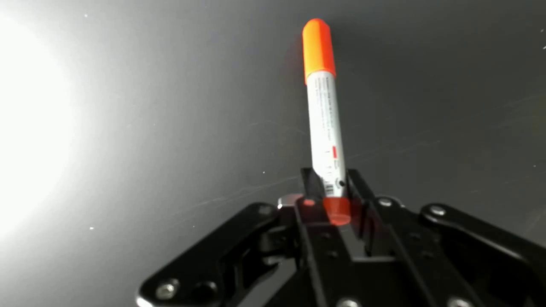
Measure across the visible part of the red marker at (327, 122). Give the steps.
Actual size ≈ 1.6 cm
Edge pixels: (309, 124), (339, 121)
Apparent size = √((339 − 309)² + (124 − 121)²) = 30 px
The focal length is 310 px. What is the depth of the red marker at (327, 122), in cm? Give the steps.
Depth = focal length × actual size / apparent size = 310 × 1.6 / 30 = 16.5 cm
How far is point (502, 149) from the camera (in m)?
0.261
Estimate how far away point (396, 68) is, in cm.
23.8
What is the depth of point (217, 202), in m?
0.249
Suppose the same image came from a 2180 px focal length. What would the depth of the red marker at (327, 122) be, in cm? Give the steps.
Depth = focal length × actual size / apparent size = 2180 × 1.6 / 30 = 116.3 cm
